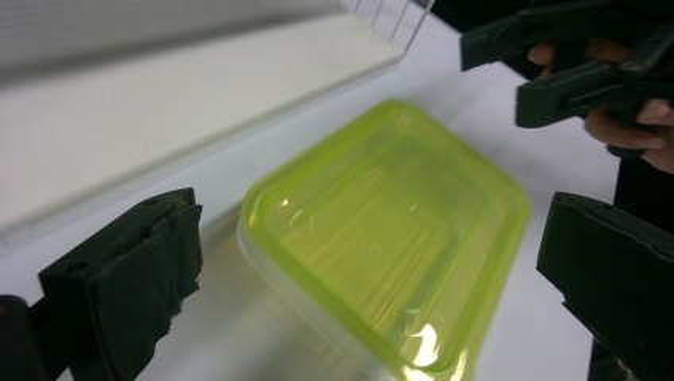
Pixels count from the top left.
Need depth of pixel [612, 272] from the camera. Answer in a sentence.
That's 0.070 meters.
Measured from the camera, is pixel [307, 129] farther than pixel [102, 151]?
yes
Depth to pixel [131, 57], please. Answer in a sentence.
It's 0.217 meters away.
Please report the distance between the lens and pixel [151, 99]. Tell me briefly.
About 0.202 meters.
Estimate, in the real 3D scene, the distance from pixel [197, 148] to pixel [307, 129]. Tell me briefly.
Approximately 0.084 meters.
